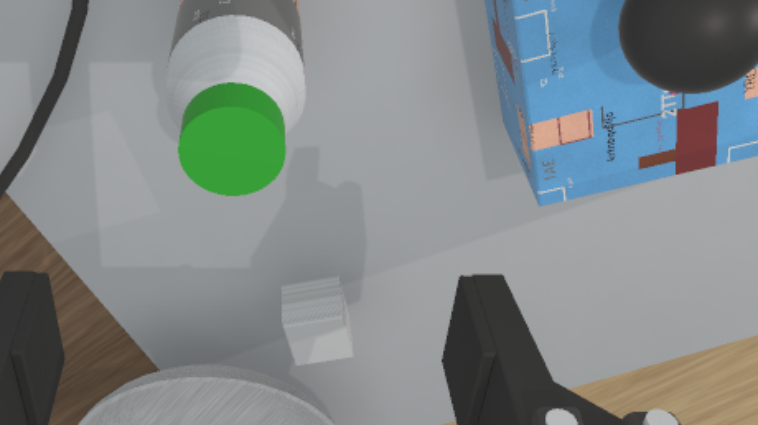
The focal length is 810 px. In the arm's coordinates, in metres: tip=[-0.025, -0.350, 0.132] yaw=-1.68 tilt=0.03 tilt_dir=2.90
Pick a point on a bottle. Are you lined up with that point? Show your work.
Bottle: at (236, 68)
Where the gripper would land: (257, 83)
Error right in the picture ~ -0.006 m
Error up in the picture ~ 0.003 m
Picture right, in the arm's axes = (cos(yaw), sin(yaw)) = (cos(-1.68), sin(-1.68)) = (-0.109, -0.994)
Picture up, in the arm's axes = (-sin(yaw), cos(yaw)) = (0.994, -0.109)
Move = error right * picture right + error up * picture up = -0.006 * (-0.109, -0.994) + 0.003 * (0.994, -0.109) = (0.004, 0.006) m
New position = tip + move = (-0.025, -0.350) + (0.004, 0.006) = (-0.021, -0.344) m
Distance to move = sqrt(0.004**2 + 0.006**2) = 0.007 m
Lined up (within 0.02 m)? 0.007 < 0.02, so yes
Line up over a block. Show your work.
Block: at (317, 320)
Where the gripper would land: (257, 83)
Error right in the picture ~ 0.029 m
Error up in the picture ~ -0.157 m
Picture right, in the arm's axes = (cos(yaw), sin(yaw)) = (cos(-1.68), sin(-1.68)) = (-0.109, -0.994)
Picture up, in the arm's axes = (-sin(yaw), cos(yaw)) = (0.994, -0.109)
Move = error right * picture right + error up * picture up = 0.029 * (-0.109, -0.994) + (-0.157) * (0.994, -0.109) = (-0.159, -0.012) m
New position = tip + move = (-0.025, -0.350) + (-0.159, -0.012) = (-0.184, -0.362) m
Distance to move = sqrt((-0.159)**2 + (-0.012)**2) = 0.159 m
Lined up before moving (within 0.02 m)? 0.159 >= 0.02, so no
